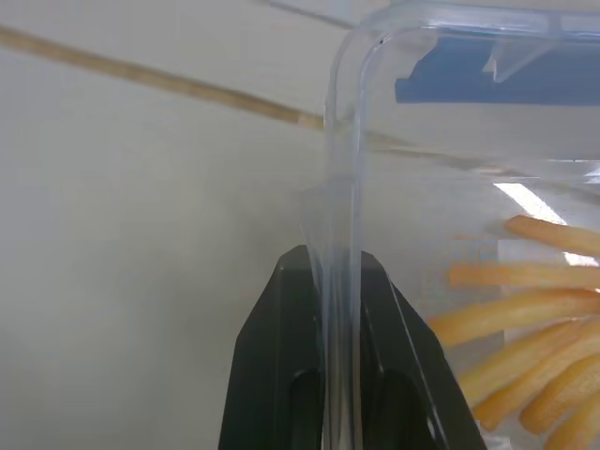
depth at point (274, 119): 16 centimetres
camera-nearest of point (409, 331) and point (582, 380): point (409, 331)
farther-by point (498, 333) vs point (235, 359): 6 centimetres
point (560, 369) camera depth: 12 centimetres
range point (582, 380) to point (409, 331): 9 centimetres
